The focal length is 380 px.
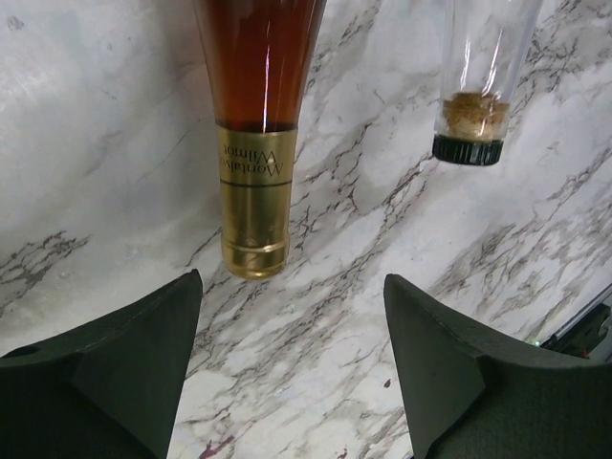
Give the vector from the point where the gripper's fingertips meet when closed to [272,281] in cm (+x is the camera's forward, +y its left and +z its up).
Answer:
(6.8, 1.5, -0.9)

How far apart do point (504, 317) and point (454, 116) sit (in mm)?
285

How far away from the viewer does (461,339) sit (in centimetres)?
8.2

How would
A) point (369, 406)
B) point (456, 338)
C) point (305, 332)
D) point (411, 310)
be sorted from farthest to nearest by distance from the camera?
point (369, 406)
point (305, 332)
point (411, 310)
point (456, 338)

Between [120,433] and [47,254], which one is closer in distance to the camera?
[120,433]

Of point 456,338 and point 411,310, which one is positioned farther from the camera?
point 411,310

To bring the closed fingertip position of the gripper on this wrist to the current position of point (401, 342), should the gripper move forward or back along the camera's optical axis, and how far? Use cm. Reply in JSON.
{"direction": "back", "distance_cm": 2.5}

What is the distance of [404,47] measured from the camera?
197 millimetres

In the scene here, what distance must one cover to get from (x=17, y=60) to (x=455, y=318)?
165 mm

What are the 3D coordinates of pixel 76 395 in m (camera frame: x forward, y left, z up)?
(0.068, 0.043, -0.030)

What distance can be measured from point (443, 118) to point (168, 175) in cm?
12.2

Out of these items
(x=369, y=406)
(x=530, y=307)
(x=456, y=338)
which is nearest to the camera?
(x=456, y=338)

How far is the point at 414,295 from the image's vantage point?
11.6cm

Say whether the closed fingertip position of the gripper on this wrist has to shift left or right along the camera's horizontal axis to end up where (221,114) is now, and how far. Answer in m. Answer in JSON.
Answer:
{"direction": "left", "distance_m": 0.023}

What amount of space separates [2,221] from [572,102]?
362mm

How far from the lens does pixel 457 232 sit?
0.280 m

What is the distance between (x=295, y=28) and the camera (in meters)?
0.116

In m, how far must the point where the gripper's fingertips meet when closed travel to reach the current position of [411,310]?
0.053

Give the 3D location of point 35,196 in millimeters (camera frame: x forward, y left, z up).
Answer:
(147, 108, 15)

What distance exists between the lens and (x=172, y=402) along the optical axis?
11.7 cm

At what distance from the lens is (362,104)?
19.9cm

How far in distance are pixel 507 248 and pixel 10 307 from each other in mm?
340

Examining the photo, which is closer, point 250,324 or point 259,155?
point 259,155

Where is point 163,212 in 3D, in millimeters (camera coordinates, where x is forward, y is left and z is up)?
(172, 67, 10)

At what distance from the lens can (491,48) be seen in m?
0.143

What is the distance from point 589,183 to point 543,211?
0.211ft

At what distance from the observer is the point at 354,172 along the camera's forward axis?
0.702 ft
